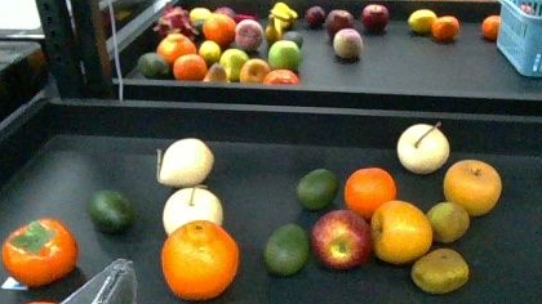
Q: How far off is the lemon from whoever took this picture? Use cm. Digits only.
A: 200.7
Q: Pick the farther one: the persimmon or the yellow apple seen at (472,187).
A: yellow apple
Q: What width must the gripper clear to close on the red apple seen at (340,240)? Use cm. Digits only.
A: 7.9
